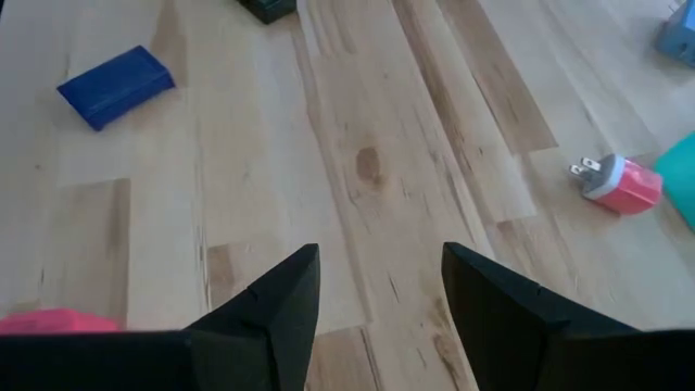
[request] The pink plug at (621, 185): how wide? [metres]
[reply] To grasp the pink plug at (621, 185), the gripper must open about 0.034 metres.
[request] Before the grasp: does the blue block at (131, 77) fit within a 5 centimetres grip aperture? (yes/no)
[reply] Yes.
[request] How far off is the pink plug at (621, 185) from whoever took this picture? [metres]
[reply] The camera is separated from the pink plug at (621, 185) by 0.230 metres.
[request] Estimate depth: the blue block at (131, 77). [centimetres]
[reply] Looking through the camera, the blue block at (131, 77) is about 24.0 centimetres away.
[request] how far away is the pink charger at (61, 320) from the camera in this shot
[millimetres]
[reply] The pink charger at (61, 320) lies at roughly 153 millimetres from the camera.
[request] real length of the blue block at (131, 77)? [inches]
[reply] A ruler laid along the blue block at (131, 77) would read about 2.4 inches.
